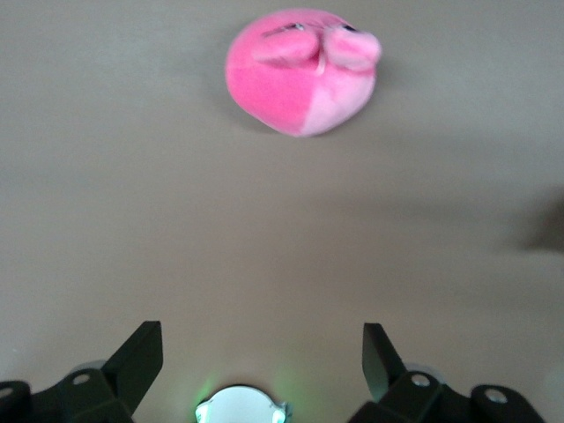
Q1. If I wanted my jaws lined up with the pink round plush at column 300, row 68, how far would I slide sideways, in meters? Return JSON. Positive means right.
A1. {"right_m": 0.027}

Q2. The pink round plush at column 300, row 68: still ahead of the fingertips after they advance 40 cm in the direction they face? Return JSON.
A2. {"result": false}

